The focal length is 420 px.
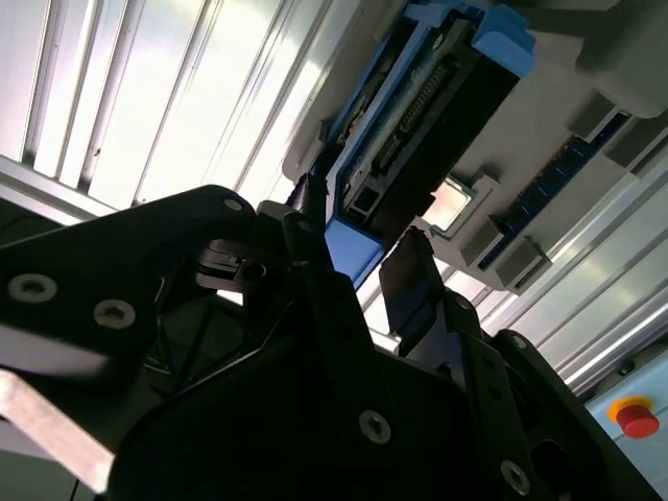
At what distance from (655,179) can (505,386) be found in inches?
11.59

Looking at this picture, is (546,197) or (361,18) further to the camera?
(546,197)

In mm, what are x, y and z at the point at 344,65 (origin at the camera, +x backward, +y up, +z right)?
(-254, 113, 8)

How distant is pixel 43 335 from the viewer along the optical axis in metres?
0.057

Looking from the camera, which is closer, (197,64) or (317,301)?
(317,301)

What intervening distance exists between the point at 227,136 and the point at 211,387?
0.248 m

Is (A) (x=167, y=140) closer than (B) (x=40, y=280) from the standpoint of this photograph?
No

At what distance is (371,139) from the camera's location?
0.498 feet

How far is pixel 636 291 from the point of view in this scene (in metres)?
0.345

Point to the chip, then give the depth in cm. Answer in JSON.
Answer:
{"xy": [449, 204], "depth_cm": 28.7}

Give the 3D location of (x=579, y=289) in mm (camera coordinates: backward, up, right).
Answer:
(-346, -35, 208)

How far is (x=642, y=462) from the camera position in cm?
41.6

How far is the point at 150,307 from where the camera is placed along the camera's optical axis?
0.069 m

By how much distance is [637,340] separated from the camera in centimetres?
37.2

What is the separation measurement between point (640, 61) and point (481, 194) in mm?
166

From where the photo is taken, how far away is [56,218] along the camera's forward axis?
12.64 inches

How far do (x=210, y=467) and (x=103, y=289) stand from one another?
33mm

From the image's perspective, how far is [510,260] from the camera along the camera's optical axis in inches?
12.43
